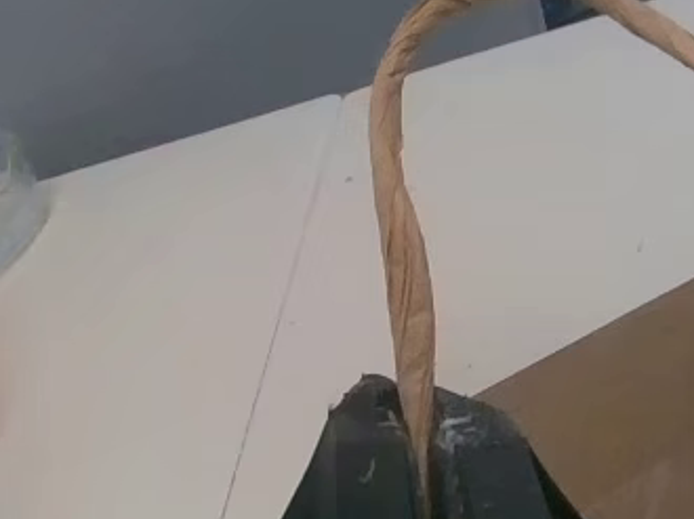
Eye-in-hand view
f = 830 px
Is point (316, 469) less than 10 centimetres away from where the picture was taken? yep
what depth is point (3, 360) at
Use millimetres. 515
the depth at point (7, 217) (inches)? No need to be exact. 24
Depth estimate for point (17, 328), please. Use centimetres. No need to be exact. 54
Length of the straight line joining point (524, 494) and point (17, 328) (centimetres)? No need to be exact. 52
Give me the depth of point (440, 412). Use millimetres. 80
